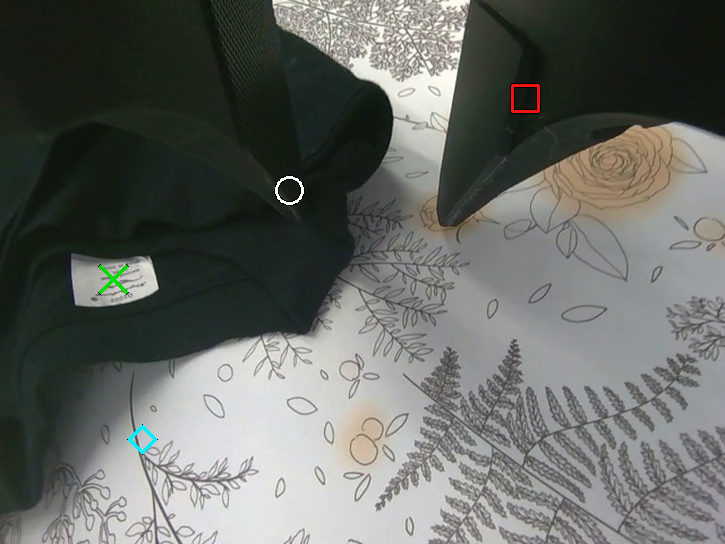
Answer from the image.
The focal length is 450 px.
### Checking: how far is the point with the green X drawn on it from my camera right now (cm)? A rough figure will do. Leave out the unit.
17

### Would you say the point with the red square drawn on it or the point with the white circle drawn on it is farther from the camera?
point with the white circle drawn on it

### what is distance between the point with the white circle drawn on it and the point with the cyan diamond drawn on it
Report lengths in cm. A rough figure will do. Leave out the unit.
10

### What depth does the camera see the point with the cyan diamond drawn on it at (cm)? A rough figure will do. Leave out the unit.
15

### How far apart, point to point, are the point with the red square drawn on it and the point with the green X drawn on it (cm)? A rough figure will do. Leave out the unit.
16

